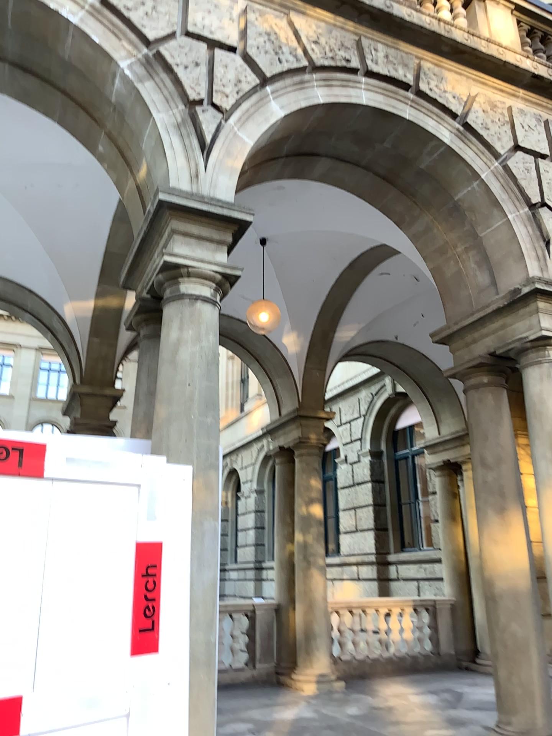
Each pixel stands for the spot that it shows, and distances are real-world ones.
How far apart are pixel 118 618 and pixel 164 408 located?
3.76 ft

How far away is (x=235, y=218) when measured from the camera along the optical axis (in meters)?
3.83

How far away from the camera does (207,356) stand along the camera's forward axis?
3.58 metres

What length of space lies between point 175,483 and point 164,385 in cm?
67

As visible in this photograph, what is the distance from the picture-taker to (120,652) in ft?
8.99

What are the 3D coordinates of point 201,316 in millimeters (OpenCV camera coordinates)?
(-439, -262, 3652)

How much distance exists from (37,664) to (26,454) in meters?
0.85

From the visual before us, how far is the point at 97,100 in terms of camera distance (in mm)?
4371

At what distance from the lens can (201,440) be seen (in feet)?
11.0

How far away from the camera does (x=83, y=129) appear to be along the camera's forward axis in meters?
4.69

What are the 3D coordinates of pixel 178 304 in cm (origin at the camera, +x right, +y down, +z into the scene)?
(-60, -34, 379)

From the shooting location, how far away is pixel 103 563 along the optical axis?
2.78m

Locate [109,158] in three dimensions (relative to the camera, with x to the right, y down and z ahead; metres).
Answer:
(-1.28, -1.57, 4.74)

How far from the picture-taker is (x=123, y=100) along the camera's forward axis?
13.5ft

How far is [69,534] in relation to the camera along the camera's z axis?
106 inches
